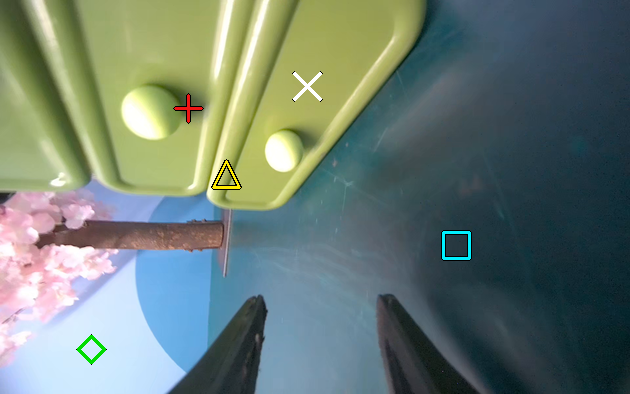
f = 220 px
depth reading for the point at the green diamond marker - 56 cm
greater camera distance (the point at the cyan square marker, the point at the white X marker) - the point at the white X marker
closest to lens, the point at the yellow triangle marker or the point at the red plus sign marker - the point at the red plus sign marker
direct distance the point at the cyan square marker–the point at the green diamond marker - 87 cm
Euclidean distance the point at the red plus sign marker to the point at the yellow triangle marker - 5 cm
